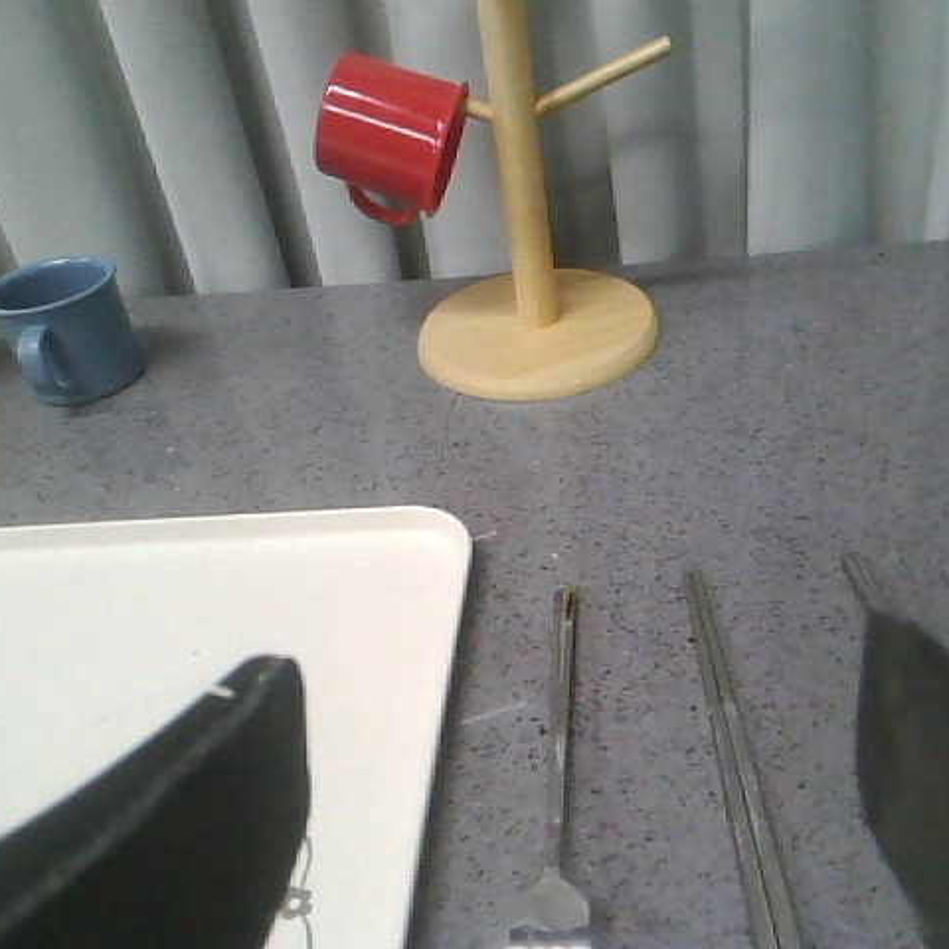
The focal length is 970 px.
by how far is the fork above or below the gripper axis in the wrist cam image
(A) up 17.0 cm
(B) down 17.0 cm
(B)
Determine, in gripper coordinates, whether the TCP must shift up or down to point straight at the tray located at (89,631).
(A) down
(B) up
(A)
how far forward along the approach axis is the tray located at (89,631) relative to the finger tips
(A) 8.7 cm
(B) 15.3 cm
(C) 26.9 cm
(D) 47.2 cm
(C)
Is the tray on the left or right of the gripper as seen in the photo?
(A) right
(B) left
(B)
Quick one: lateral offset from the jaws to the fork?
left 0.8 cm
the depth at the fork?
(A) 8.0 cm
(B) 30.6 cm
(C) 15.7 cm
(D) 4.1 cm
(B)
